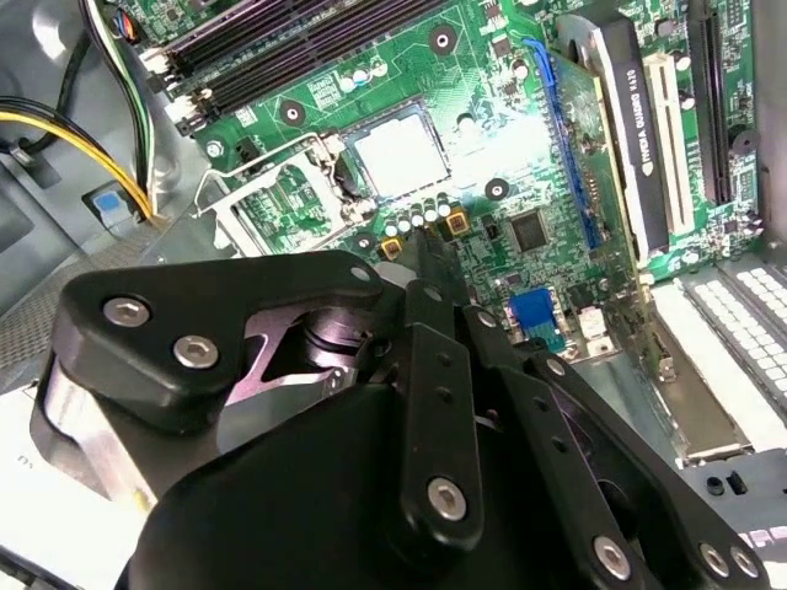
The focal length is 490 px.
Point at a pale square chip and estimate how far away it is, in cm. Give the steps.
Position in the image: (400, 153)
Edge pixels: (384, 123), (417, 189)
Size in the image = sqrt((417 - 384)^2 + (189 - 123)^2) = 74 px
Real size: about 3.5 cm
Depth = focal length * real size / size in the image = 490 * 3.5 / 74 = 23.2 cm
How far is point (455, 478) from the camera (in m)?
0.068
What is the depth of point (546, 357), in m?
0.126
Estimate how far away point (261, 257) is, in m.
0.105
